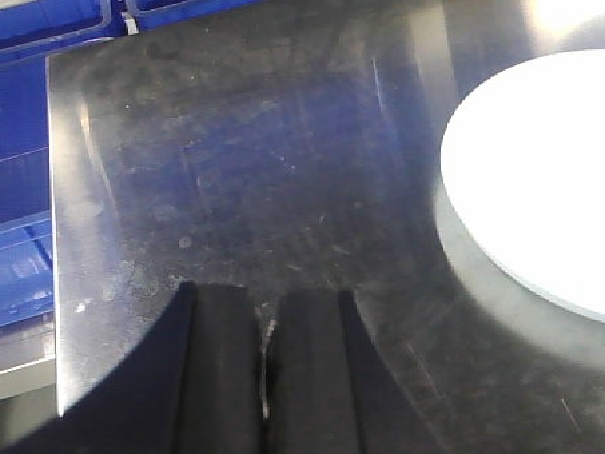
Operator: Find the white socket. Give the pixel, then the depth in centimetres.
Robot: white socket not found
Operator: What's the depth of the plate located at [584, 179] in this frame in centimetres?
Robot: 36
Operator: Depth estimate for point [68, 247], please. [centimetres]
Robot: 37
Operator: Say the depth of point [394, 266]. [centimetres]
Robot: 35
